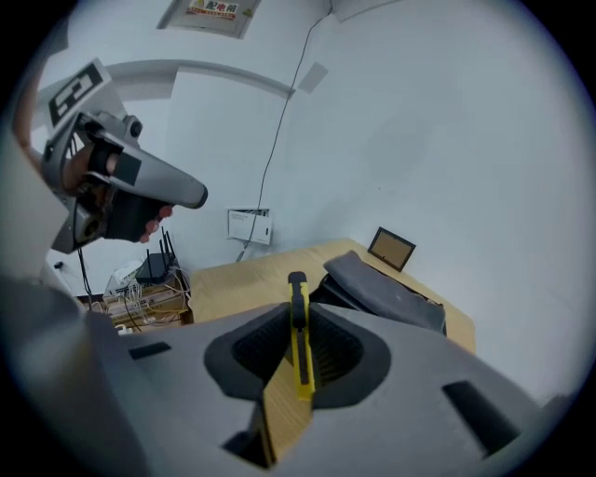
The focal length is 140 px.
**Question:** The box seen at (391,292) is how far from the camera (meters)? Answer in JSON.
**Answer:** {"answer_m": 0.225}

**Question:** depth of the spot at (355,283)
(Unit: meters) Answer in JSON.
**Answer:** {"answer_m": 0.223}

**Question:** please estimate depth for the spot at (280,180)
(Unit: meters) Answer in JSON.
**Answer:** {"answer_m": 0.915}

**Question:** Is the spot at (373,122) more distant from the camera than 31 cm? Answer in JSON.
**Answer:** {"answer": true}

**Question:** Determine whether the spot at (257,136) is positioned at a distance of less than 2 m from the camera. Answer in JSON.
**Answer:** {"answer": true}

